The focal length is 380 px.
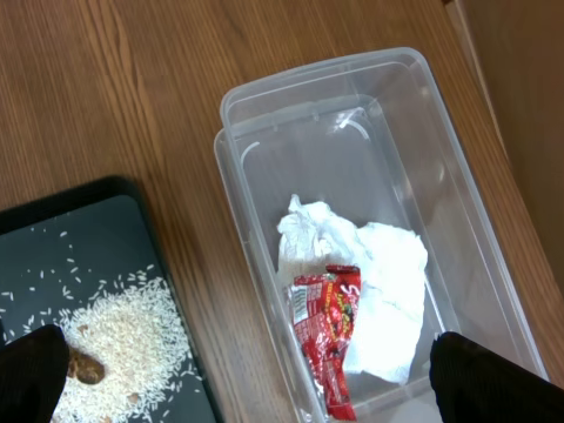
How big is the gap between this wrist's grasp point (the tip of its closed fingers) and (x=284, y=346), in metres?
0.293

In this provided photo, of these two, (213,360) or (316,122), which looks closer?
(213,360)

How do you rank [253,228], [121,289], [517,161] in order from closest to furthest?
[253,228]
[121,289]
[517,161]

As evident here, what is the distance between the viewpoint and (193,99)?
1.297 feet

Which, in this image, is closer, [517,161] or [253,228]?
[253,228]

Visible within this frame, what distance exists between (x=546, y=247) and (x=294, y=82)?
14.68 inches

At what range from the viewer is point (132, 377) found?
33.6cm

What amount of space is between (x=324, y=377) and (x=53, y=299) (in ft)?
0.836

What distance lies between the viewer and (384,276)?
0.384 m

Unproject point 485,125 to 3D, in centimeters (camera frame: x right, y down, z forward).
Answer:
(24.4, -10.4, 47.6)

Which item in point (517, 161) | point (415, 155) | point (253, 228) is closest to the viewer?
point (253, 228)

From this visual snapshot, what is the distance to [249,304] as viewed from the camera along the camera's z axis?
37.6 cm

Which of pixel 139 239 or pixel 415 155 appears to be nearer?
pixel 139 239

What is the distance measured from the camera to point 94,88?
0.374 metres

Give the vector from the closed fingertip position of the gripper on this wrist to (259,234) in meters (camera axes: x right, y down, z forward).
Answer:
(-0.011, -0.016, 0.212)

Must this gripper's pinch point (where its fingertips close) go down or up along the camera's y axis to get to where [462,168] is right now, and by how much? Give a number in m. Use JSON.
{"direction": "up", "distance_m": 0.071}

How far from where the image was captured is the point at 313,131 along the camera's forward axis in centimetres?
41.9

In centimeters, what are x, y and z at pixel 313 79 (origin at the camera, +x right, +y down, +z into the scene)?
(2.5, -11.0, 31.9)

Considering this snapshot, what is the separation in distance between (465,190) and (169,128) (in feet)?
0.935

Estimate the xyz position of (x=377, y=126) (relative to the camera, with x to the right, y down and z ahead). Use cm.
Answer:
(10.6, -9.5, 43.6)

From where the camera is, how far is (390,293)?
15.11 inches

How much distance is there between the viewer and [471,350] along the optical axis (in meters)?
0.084

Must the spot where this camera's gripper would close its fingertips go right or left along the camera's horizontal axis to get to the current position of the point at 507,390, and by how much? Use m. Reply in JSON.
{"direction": "right", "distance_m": 0.049}

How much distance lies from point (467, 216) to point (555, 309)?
213 mm

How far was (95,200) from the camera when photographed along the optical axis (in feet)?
1.155

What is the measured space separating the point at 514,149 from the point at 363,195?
0.693 ft

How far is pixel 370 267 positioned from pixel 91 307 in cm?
26.7
